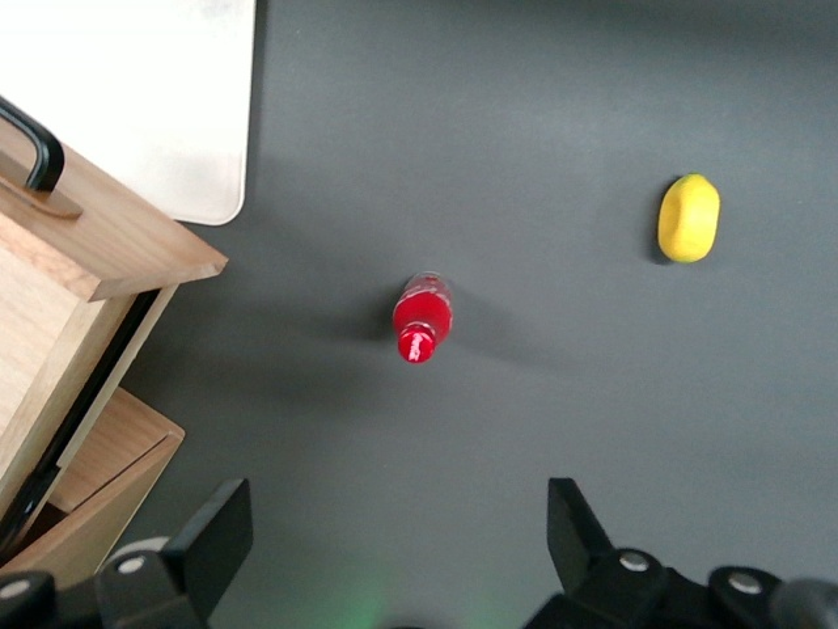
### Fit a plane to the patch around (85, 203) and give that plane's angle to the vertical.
3 deg

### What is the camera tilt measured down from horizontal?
75 deg

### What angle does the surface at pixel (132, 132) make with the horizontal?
1 deg

